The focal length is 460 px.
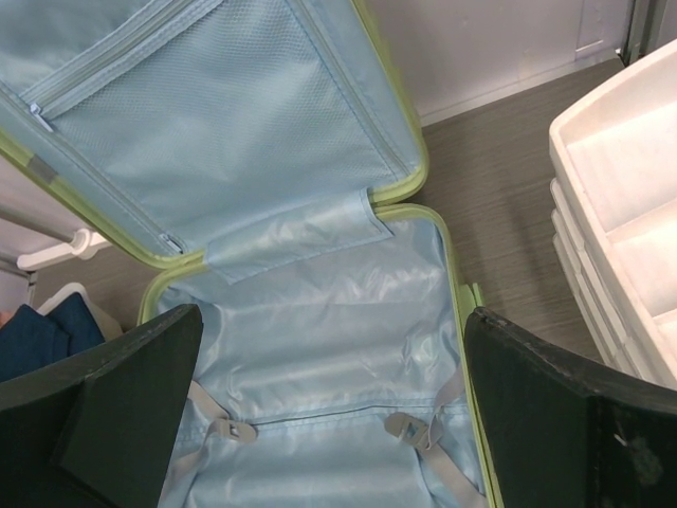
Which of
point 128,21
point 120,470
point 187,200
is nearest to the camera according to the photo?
point 120,470

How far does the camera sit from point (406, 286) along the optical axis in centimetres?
58.9

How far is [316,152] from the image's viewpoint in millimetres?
497

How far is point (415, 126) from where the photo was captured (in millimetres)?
461

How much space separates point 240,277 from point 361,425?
0.249 meters

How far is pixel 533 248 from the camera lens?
1.815 feet

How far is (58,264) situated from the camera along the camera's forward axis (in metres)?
0.933

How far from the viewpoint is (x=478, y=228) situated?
59.2 centimetres

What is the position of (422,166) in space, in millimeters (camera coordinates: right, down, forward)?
(90, -93, 489)

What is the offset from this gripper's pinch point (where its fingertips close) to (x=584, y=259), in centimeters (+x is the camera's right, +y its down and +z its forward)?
(21.3, -1.5, 23.9)

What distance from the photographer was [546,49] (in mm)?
610

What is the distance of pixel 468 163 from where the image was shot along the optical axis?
2.074ft

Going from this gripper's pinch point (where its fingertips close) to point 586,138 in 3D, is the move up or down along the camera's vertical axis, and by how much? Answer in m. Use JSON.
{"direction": "up", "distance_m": 0.108}

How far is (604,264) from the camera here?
31.6 cm

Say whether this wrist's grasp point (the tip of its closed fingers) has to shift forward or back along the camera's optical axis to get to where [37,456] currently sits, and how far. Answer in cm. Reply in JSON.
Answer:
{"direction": "back", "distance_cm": 8.0}

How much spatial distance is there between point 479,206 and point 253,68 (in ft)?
1.097

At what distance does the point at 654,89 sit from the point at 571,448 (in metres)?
0.339

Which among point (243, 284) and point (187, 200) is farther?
point (243, 284)

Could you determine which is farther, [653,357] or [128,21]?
[128,21]

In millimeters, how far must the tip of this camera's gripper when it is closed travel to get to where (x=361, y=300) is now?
467

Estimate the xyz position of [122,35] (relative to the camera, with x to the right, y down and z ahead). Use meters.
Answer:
(-0.201, -0.203, 0.425)

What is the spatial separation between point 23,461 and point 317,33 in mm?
403

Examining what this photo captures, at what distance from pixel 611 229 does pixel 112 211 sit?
557 mm

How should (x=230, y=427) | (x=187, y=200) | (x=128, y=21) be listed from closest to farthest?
(x=128, y=21) → (x=187, y=200) → (x=230, y=427)

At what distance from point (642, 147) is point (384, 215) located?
9.77 inches

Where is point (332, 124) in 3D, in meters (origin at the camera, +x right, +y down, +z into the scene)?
(-0.006, -0.132, 0.469)

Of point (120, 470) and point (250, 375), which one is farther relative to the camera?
point (250, 375)
